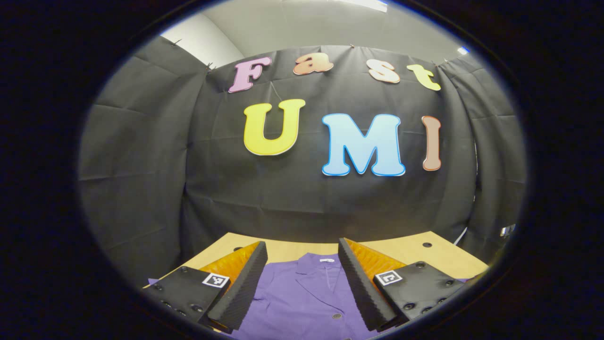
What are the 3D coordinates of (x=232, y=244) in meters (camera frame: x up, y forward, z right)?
(-0.403, 0.622, -0.347)

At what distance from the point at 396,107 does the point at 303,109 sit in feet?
1.66

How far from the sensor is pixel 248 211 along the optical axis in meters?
0.78

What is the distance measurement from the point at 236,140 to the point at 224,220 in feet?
1.86

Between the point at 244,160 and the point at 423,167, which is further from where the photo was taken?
the point at 244,160

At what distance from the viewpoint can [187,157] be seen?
2.981 ft

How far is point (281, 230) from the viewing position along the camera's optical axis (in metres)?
0.72

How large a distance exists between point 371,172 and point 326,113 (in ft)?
1.32

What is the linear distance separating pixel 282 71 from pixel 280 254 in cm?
123.0

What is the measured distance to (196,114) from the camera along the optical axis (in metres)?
0.92

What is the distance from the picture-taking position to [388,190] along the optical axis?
24.18 inches

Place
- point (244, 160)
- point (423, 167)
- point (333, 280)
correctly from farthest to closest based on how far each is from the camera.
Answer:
point (244, 160) > point (423, 167) > point (333, 280)

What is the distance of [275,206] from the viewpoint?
0.74 meters

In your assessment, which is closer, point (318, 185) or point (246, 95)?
point (318, 185)

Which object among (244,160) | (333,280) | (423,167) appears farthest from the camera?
(244,160)

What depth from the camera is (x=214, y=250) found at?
540 millimetres

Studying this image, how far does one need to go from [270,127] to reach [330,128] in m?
0.33

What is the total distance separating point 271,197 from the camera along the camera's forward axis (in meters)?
0.75

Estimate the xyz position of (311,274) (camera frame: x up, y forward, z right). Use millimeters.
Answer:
(-411, 429, 36)

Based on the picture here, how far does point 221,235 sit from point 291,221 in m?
0.54

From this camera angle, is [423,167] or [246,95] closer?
[423,167]

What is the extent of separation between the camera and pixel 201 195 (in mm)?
861

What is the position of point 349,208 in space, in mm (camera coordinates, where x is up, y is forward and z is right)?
(-186, 652, 222)
